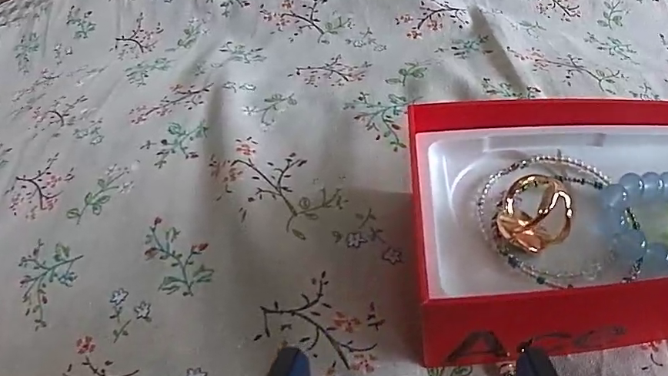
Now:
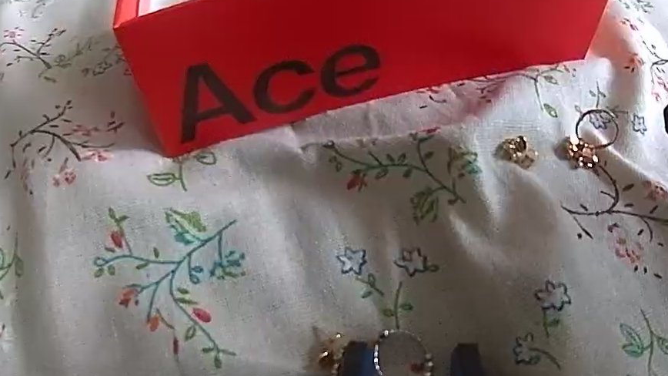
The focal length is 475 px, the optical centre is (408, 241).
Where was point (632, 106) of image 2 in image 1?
out of view
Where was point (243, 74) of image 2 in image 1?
[517, 338]
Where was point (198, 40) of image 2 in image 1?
[491, 318]
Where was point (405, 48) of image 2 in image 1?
[647, 325]
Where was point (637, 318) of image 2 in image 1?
out of view
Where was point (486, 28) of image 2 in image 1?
out of view
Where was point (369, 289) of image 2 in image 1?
out of view
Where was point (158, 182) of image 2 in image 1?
out of view
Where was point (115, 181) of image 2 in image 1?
out of view
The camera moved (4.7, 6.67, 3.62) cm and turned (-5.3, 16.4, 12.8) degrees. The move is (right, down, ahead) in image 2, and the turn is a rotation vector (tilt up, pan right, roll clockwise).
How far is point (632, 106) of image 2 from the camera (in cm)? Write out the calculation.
Same point in image 1: out of view, so can't triangulate
Depth ~ 17.7 cm
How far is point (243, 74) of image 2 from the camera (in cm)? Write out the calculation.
Same point in image 1: (517, 338)
Lens distortion: too large to triangulate
Depth ~ 13.5 cm
